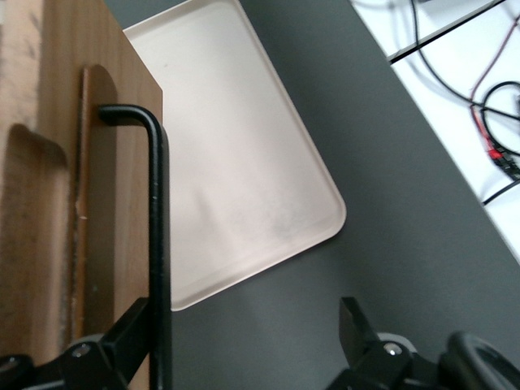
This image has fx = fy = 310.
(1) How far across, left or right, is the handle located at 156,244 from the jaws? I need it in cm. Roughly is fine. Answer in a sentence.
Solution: Lining my fingers up with the handle located at 156,244 takes a sideways move of 4 centimeters left.
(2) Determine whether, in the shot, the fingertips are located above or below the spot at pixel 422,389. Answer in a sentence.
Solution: In the shot, the fingertips are above the spot at pixel 422,389.
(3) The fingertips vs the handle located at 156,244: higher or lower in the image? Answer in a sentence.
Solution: In the image, the fingertips appear lower than the handle located at 156,244.
